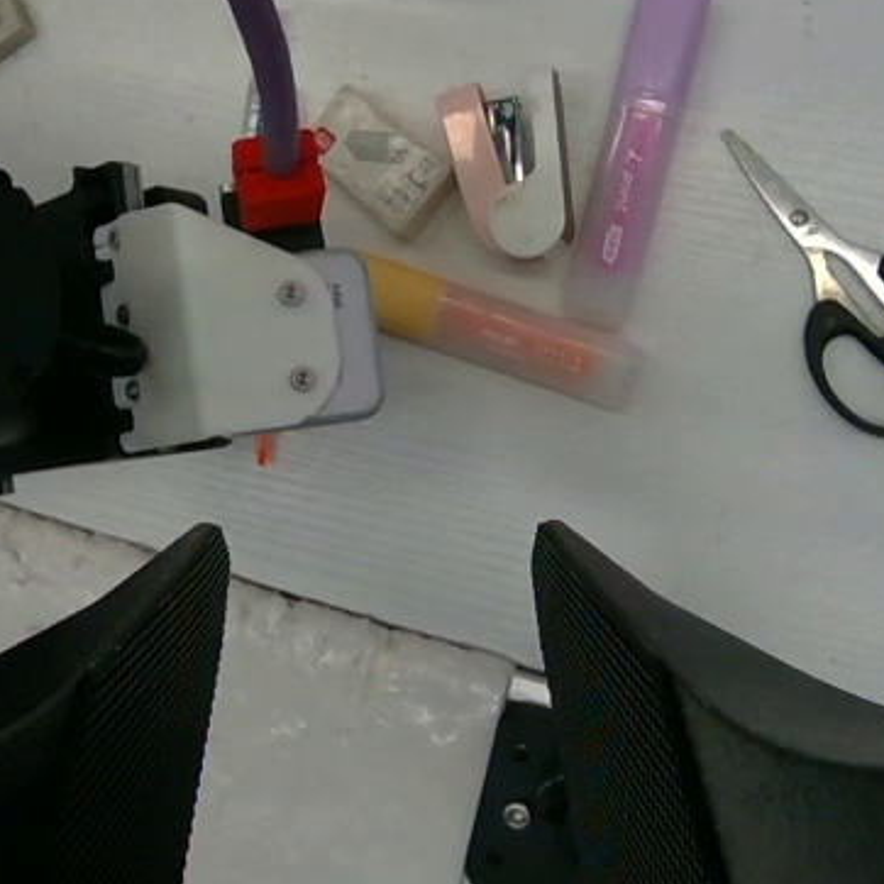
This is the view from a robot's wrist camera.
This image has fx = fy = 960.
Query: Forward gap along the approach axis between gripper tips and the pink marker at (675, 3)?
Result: 22.0 cm
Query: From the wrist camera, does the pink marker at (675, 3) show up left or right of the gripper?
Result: Right
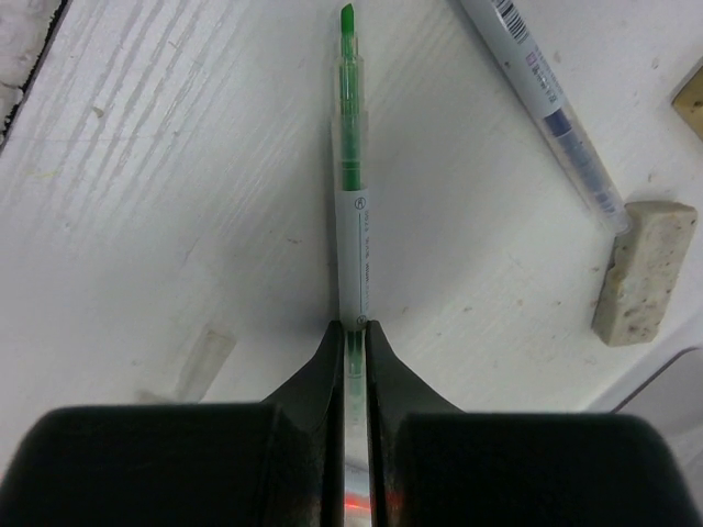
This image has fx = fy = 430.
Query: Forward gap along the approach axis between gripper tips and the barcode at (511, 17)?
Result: 3.8 cm
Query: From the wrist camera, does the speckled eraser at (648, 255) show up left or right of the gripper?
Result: Right
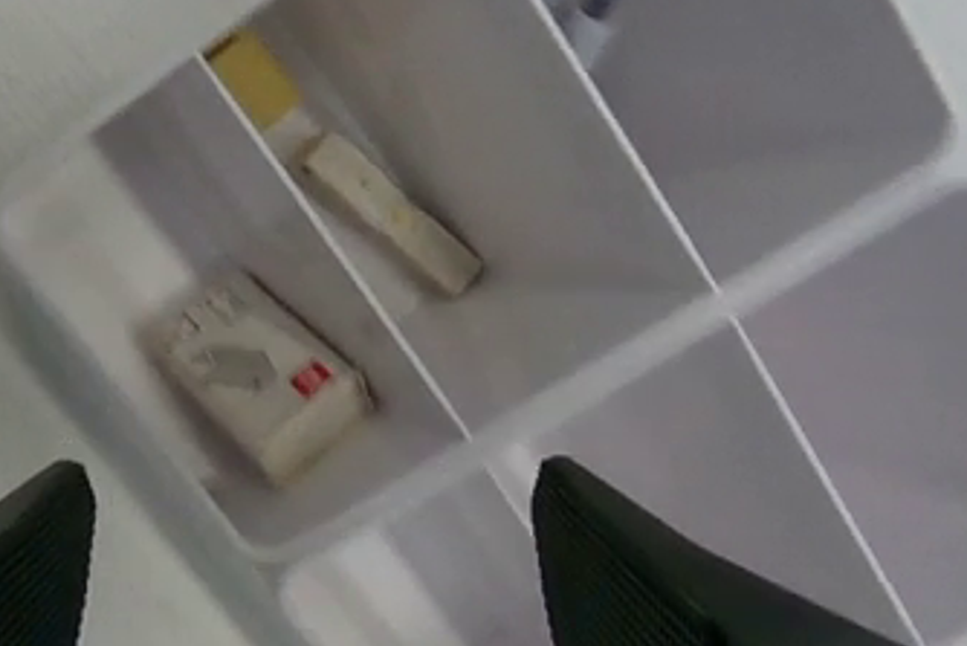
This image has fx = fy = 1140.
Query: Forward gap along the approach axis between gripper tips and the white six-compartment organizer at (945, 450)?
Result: 6.1 cm
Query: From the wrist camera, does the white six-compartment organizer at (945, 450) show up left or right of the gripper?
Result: Right
